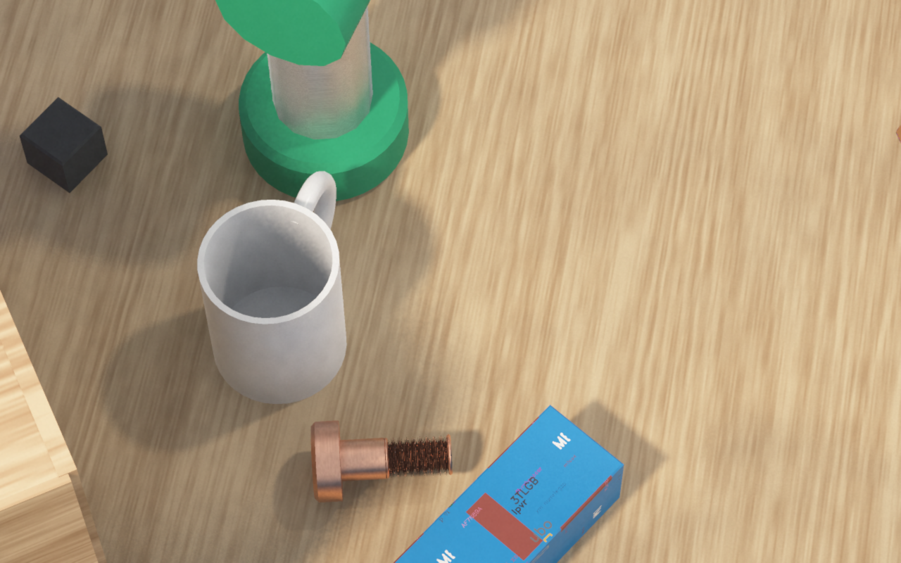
More than 58cm between the camera and the mug at <276, 281>?

Yes.

what is distance between the bolt at <368, 459> and the mug at <276, 281>

The distance separating the bolt at <368, 459> and the mug at <276, 281> is roughly 12cm.

i need the depth for the point at <296, 212>

From the look of it, the point at <296, 212> is 120cm from the camera.

Compute the depth of the point at <426, 545> in camera coordinates.

In camera coordinates, the point at <426, 545> has a depth of 116cm.

